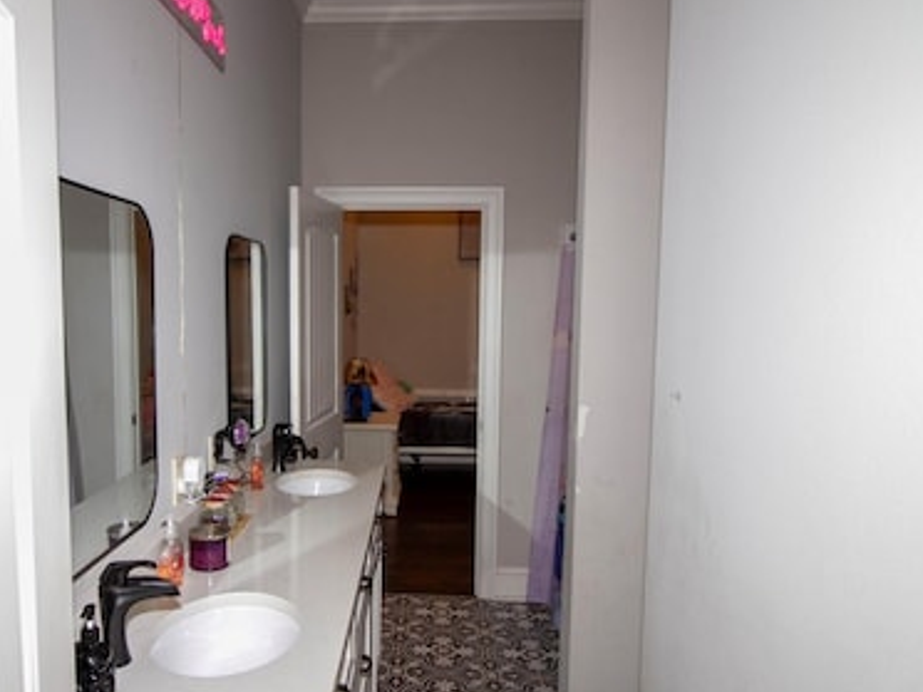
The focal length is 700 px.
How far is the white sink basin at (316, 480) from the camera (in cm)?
281.7
